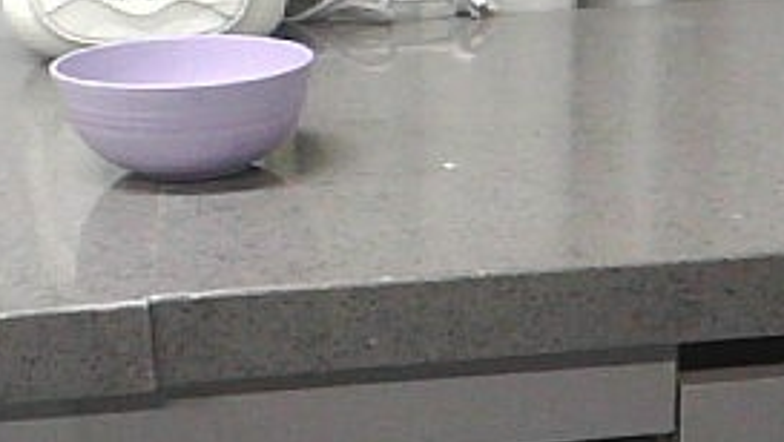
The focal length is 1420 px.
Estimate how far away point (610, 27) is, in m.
1.114
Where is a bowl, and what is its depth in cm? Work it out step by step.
Location: (168, 107)
Edge pixels: (64, 107), (300, 107)
Size in the image = 300 − 64 = 236 px
Physical size ≈ 11.5 cm
Distance from the camera = focal length × physical size / size in the image = 1420 × 11.5 / 236 = 69.2 cm
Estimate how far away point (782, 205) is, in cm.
66.7
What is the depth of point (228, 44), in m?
0.793
